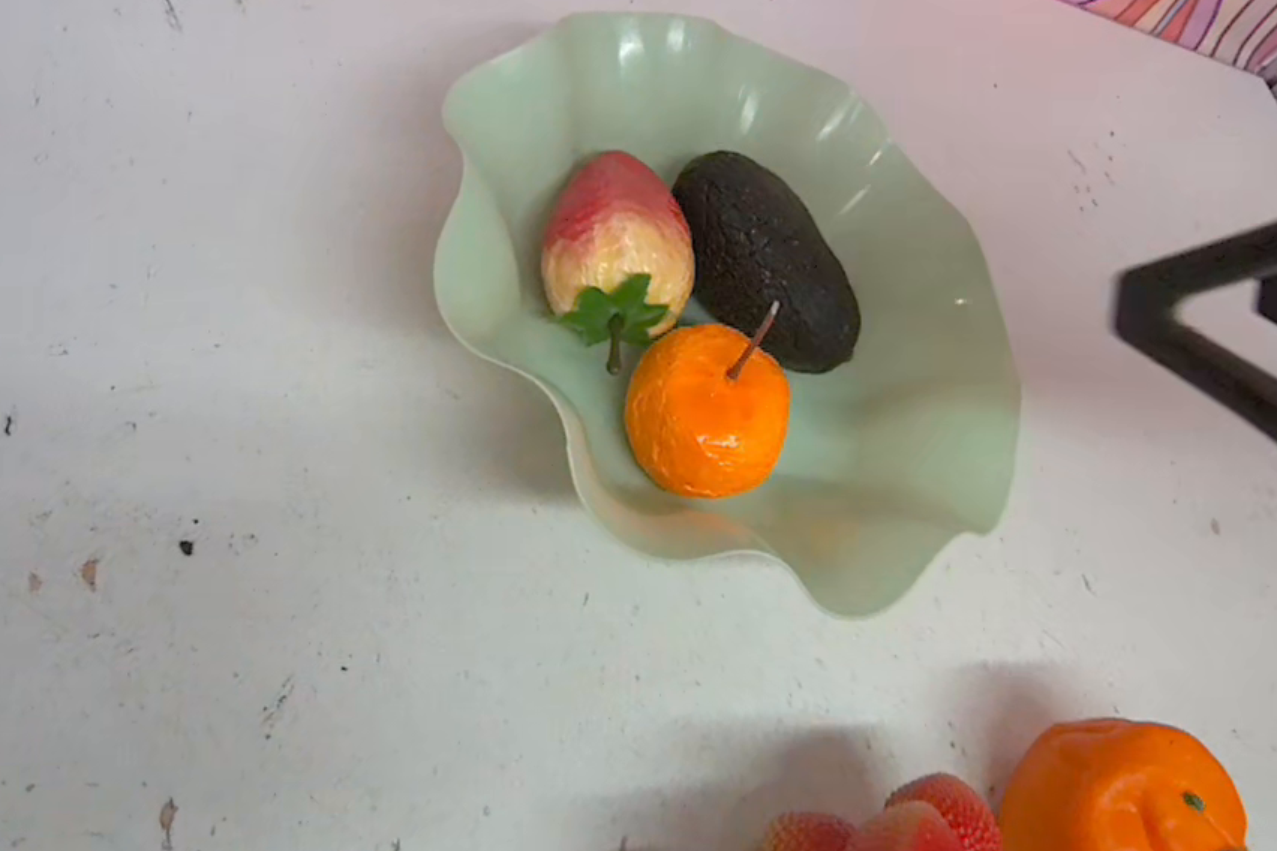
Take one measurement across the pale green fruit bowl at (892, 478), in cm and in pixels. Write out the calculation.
True span ≈ 21.4 cm
Opposite edges: (530, 39), (926, 565)
Span in the image = √((926 - 530)² + (565 - 39)²) = 658 px
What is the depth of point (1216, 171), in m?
0.706
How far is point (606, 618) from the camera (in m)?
0.327
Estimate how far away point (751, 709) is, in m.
0.334
